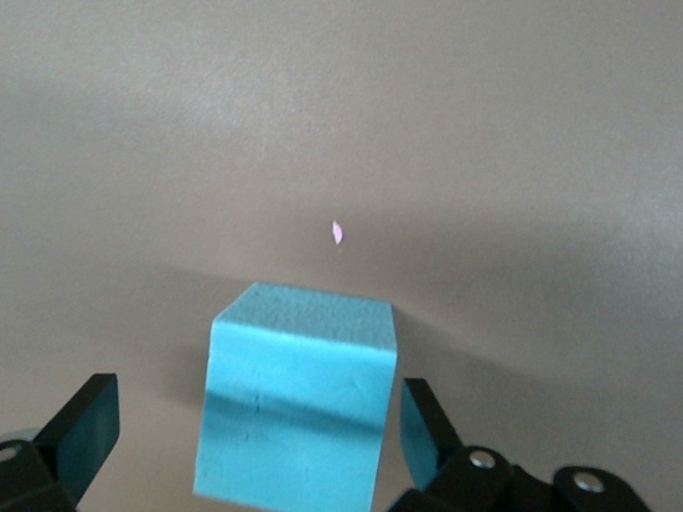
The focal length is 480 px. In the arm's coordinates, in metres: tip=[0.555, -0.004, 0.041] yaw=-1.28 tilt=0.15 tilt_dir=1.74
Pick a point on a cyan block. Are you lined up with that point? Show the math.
Cyan block: pixel (301, 357)
Going straight down, the gripper lands at: (260, 401)
Error right in the picture ≈ 0.016 m
Error up in the picture ≈ 0.020 m
Picture right, in the arm's axes = (cos(yaw), sin(yaw)) = (cos(-1.28), sin(-1.28)) = (0.287, -0.958)
Picture up, in the arm's axes = (-sin(yaw), cos(yaw)) = (0.958, 0.287)
Move = error right × picture right + error up × picture up = 0.016 × (0.287, -0.958) + 0.020 × (0.958, 0.287) = (0.024, -0.010) m
New position = tip + move = (0.555, -0.004) + (0.024, -0.010) = (0.579, -0.014) m
Length of the move = √(0.024² + (-0.010)²) = 0.026 m
Lined up (within 0.02 m)? 0.026 ≥ 0.02, so no
